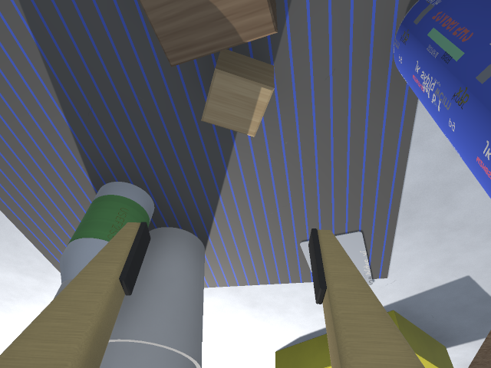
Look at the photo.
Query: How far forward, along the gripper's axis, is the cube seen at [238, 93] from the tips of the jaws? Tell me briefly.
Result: Estimated 6.7 centimeters.
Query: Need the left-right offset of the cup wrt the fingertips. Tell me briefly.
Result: Something like 5.1 centimeters left.
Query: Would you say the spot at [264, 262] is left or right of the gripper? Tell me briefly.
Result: I'd say right.
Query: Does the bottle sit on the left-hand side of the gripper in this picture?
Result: yes
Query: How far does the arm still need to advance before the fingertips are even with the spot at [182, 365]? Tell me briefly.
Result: The spot at [182, 365]: 1.4 centimeters.
